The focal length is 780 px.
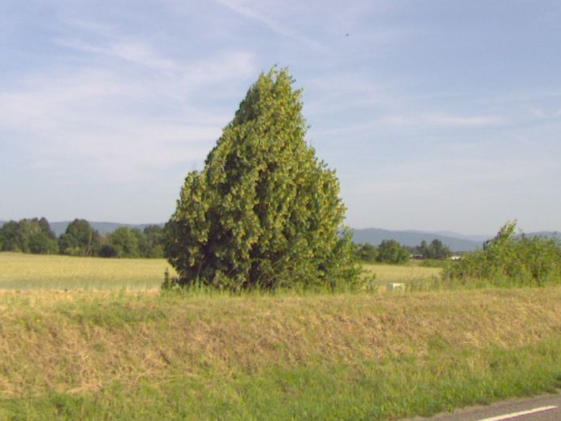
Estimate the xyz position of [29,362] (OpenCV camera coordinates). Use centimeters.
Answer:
(-253, 147, 765)

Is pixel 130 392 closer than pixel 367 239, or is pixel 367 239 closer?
pixel 130 392

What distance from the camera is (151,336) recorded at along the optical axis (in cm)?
902

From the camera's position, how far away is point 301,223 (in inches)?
707

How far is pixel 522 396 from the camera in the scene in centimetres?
1039

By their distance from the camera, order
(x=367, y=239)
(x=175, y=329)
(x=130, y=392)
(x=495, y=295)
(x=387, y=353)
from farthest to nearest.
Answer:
(x=367, y=239) → (x=495, y=295) → (x=387, y=353) → (x=175, y=329) → (x=130, y=392)

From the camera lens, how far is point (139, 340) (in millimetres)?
8843

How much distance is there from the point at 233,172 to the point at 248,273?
8.03 feet

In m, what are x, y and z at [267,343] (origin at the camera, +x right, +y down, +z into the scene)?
(-0.18, 1.66, 10.13)

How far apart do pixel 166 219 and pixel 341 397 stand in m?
12.0

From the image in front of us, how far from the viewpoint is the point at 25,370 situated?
7.58m

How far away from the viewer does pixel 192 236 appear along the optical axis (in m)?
18.9

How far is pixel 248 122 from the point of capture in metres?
19.5

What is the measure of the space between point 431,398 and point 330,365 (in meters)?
1.48

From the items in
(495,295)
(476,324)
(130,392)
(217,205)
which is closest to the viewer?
(130,392)

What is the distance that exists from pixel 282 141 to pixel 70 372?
11.3m

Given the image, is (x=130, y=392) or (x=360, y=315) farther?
(x=360, y=315)

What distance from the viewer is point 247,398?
331 inches

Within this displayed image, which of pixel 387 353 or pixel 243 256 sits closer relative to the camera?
pixel 387 353

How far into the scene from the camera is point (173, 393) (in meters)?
8.20

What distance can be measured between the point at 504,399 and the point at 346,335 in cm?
228

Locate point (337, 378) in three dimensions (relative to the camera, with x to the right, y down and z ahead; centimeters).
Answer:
(70, 201, 971)

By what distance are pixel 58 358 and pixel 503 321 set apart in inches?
356
